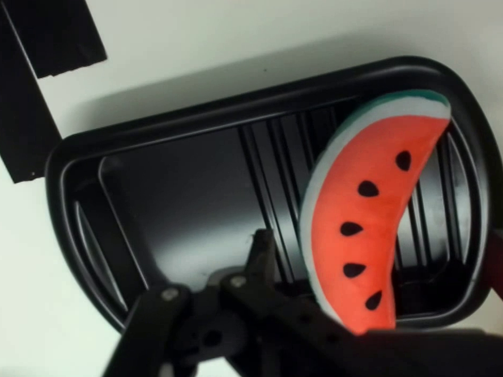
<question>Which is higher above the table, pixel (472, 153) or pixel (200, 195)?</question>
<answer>Pixel (472, 153)</answer>
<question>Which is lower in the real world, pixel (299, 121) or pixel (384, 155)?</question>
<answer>Pixel (299, 121)</answer>
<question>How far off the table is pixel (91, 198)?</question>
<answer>~0.7 inches</answer>
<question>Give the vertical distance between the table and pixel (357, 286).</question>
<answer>~2.1 inches</answer>
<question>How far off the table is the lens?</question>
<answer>~8.6 inches</answer>
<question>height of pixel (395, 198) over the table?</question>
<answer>~1.9 inches</answer>
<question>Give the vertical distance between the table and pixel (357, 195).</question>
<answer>~2.1 inches</answer>
